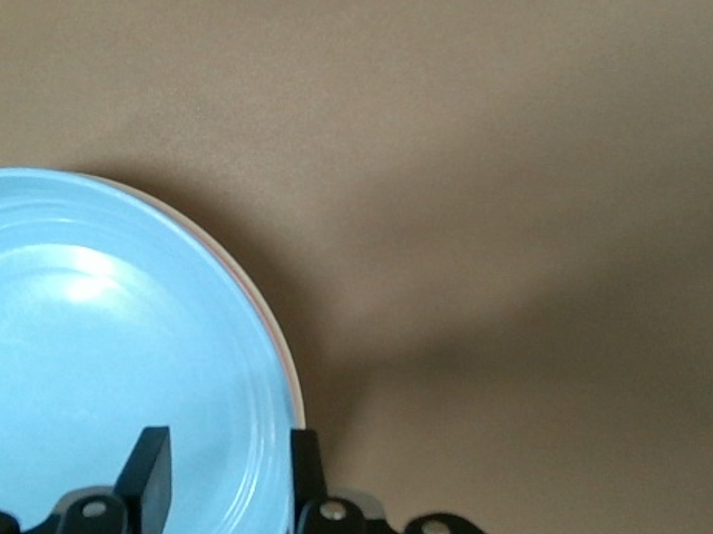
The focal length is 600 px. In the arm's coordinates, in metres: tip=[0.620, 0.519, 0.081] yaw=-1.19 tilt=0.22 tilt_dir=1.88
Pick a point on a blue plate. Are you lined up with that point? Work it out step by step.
Blue plate: pixel (25, 315)
Going straight down, the gripper lands at: (274, 394)
Gap right in the image: about -0.107 m
Gap up in the image: about 0.024 m
Image right, in the arm's axes = (cos(yaw), sin(yaw)) = (cos(-1.19), sin(-1.19)) = (0.372, -0.928)
Image up, in the arm's axes = (-sin(yaw), cos(yaw)) = (0.928, 0.372)
Move = gap right * image right + gap up * image up = -0.107 * (0.372, -0.928) + 0.024 * (0.928, 0.372) = (-0.018, 0.108) m
Goal = tip + move = (0.620, 0.519) + (-0.018, 0.108) = (0.602, 0.627) m
Distance to move = sqrt((-0.018)^2 + 0.108^2) = 0.109 m
Lined up (within 0.02 m)? 0.109 >= 0.02, so no
